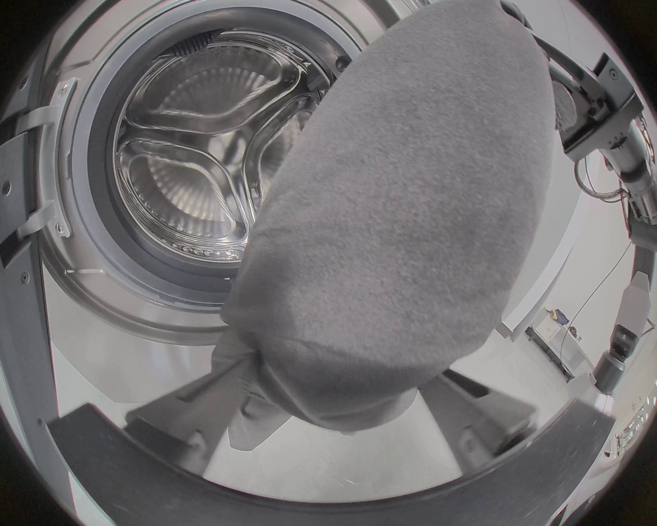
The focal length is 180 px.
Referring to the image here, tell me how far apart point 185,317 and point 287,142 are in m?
0.433

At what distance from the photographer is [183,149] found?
0.874 ft

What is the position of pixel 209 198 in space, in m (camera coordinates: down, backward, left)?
(-0.155, -0.364, 0.283)

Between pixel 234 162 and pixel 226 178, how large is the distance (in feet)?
0.137

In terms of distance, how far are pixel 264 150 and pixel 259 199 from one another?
0.128 meters

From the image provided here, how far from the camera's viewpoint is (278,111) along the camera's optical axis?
325 millimetres

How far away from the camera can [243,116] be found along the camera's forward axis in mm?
295

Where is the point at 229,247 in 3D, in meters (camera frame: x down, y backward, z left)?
(-0.044, -0.462, 0.278)

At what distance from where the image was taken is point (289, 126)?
1.199 feet

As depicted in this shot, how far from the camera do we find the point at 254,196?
0.424m

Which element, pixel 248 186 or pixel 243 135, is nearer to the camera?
pixel 243 135

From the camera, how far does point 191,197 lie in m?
0.335

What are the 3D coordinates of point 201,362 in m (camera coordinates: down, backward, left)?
(0.160, -0.224, 0.203)

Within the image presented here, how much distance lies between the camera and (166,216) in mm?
312

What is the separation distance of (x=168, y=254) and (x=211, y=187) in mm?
245

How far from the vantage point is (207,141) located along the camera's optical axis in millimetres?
285

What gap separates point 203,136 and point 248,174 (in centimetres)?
13.5

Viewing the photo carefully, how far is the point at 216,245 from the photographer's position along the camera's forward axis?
1.411 ft

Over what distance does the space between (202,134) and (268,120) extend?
0.149 metres
